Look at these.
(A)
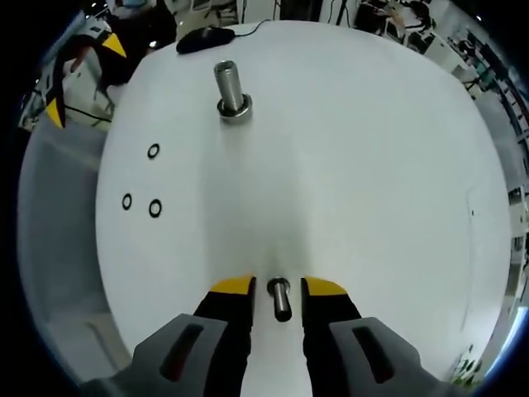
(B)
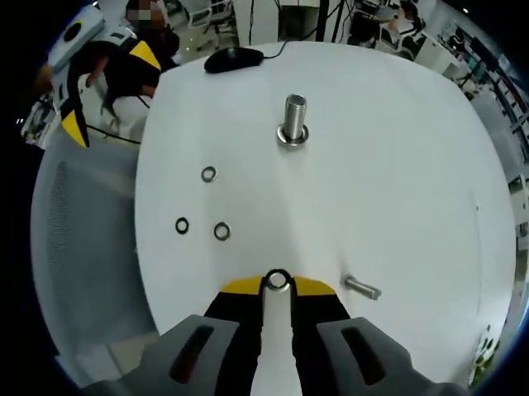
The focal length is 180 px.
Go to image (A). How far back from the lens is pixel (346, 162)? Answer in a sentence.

Its depth is about 15.9 centimeters.

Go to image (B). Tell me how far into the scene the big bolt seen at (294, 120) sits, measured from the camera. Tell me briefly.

15.1 centimeters from the camera.

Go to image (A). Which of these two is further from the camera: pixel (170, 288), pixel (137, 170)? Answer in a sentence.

Pixel (137, 170) is further away.

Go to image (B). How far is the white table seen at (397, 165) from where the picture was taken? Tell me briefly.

About 18.6 centimeters.

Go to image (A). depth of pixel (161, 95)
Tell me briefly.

Estimated at 18.1 centimeters.

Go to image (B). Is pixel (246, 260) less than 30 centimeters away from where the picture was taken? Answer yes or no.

yes

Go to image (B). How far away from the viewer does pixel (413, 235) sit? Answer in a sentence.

Pixel (413, 235) sits about 16.2 centimeters away.

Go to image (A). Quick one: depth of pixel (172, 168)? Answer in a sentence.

I'd say 15.8 centimeters.

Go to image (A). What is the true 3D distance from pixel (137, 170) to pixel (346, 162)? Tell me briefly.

Best guess: 22.9 centimeters.

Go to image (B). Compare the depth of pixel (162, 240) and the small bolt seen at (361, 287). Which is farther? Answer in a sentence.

Pixel (162, 240) is farther.

